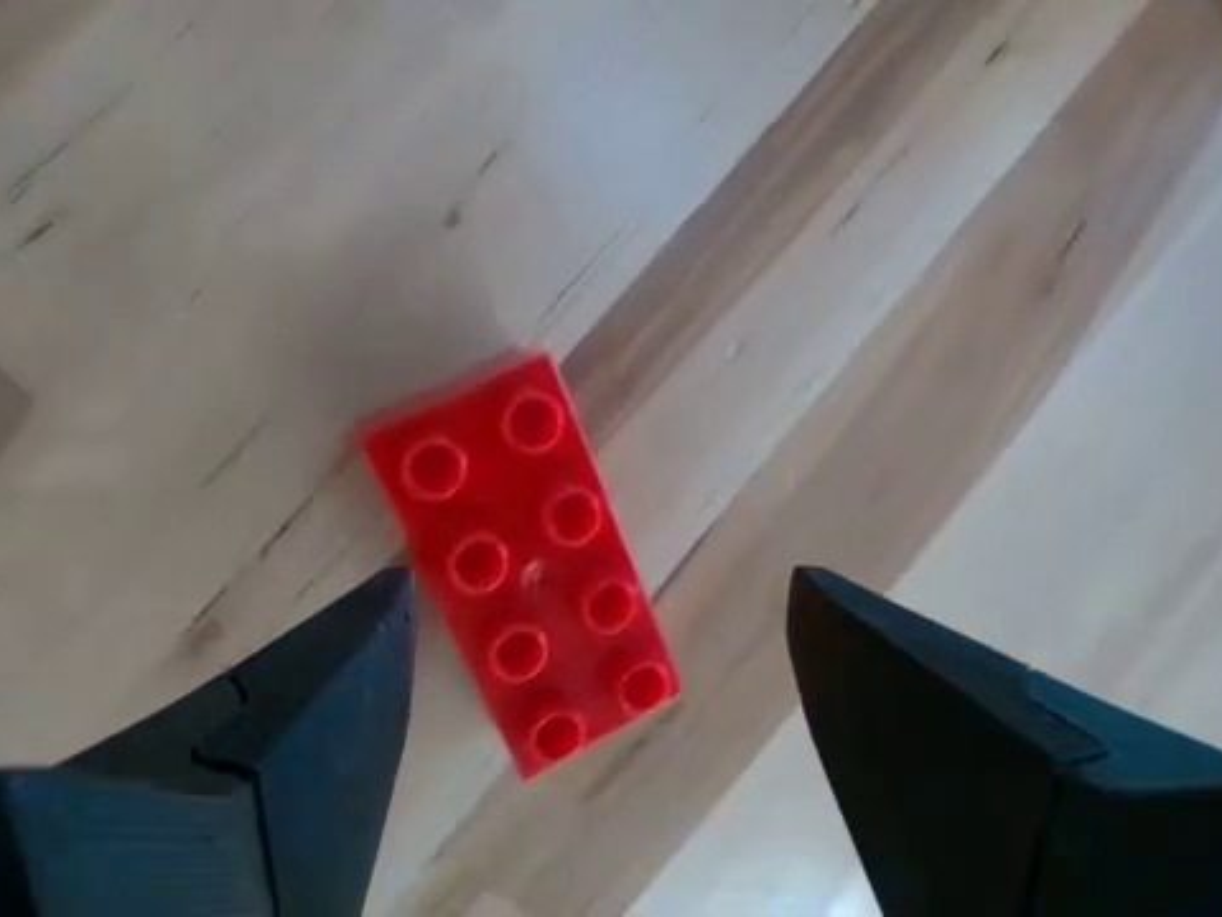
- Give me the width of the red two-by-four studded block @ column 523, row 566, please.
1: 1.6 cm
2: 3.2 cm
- 2: 3.2 cm
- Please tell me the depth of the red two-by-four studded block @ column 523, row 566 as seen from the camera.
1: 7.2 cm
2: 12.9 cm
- 2: 12.9 cm
